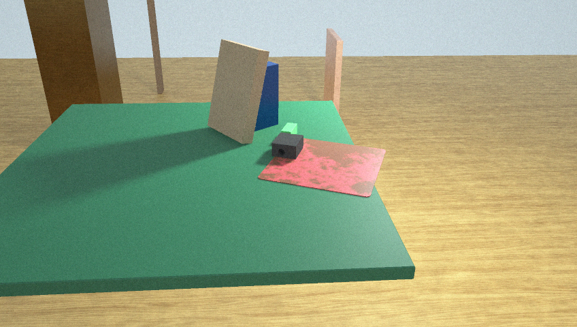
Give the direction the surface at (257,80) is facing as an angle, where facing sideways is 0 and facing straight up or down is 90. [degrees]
0

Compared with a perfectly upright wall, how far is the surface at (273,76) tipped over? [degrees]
0

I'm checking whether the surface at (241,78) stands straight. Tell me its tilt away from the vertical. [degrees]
15

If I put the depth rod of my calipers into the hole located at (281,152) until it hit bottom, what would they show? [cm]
2.0

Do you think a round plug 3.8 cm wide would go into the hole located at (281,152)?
No

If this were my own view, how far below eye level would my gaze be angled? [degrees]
26

